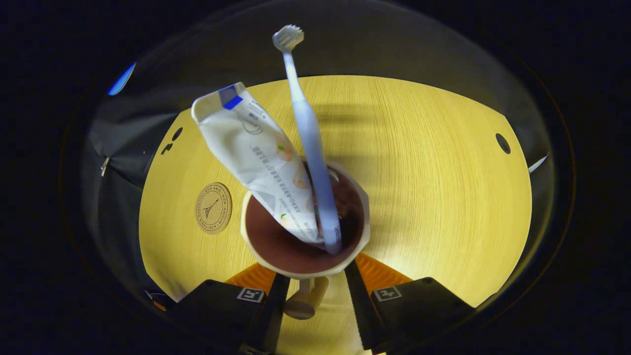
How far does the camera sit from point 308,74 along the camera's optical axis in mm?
261

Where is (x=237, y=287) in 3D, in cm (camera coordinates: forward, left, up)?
(6.4, 4.5, -6.9)

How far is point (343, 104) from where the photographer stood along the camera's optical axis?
225mm

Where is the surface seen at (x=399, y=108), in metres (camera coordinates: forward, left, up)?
(0.203, -0.132, 0.134)

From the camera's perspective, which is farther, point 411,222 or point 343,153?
point 343,153

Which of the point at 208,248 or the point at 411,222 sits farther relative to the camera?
the point at 208,248

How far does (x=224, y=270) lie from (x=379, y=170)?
274 millimetres

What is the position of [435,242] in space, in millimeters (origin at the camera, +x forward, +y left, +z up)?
(136, -142, -82)

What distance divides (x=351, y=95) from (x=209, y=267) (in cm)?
40.6

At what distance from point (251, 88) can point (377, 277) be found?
0.44 metres

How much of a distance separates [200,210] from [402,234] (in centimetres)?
30.1

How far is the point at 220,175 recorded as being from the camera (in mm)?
229

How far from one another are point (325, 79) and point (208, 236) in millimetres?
389

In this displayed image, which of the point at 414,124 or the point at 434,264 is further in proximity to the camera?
the point at 414,124

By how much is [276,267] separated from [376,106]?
0.26 metres

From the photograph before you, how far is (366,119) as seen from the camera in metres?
0.21

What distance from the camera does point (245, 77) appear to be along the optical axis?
0.26 metres

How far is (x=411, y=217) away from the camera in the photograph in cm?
15.4

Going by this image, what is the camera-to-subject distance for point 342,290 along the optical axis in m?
0.14

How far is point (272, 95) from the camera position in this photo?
0.887 feet

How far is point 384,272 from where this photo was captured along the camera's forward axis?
0.09 meters

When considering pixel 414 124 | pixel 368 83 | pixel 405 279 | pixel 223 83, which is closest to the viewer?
pixel 405 279

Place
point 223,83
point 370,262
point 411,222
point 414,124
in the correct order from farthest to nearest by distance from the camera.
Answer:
1. point 223,83
2. point 414,124
3. point 411,222
4. point 370,262
